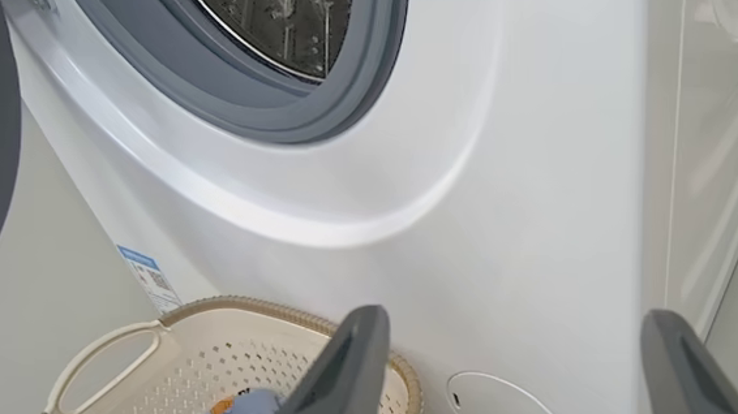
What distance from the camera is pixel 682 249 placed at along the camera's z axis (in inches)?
15.34

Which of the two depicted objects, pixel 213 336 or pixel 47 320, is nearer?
pixel 213 336

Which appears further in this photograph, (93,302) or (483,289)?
(93,302)

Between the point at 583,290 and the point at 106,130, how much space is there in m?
0.422

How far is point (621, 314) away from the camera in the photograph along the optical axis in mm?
347

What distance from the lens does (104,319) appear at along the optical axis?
33.72 inches

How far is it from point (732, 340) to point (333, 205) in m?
0.413

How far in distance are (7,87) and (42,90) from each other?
6.8 centimetres

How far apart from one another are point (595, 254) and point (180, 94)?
337 mm

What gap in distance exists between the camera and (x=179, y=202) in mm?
586

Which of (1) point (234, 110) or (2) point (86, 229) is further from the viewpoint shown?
(2) point (86, 229)

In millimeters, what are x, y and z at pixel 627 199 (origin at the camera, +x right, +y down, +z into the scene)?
(126, -3, 300)

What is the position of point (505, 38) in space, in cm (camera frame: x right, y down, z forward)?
(6.3, -7.8, 29.5)

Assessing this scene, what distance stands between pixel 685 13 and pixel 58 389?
0.525 meters

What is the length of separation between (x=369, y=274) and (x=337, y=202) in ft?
0.187

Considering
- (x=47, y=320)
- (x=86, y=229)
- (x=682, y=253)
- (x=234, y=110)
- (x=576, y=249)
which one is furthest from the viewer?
(x=86, y=229)

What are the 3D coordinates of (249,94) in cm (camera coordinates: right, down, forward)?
(-8.5, -8.2, 50.1)

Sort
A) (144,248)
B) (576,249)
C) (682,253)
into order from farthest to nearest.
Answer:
(144,248)
(682,253)
(576,249)

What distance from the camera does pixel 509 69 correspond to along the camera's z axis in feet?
0.990

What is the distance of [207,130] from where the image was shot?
531mm

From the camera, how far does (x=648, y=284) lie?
1.106ft

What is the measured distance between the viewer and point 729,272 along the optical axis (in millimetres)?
601

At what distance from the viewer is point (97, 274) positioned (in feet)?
3.131
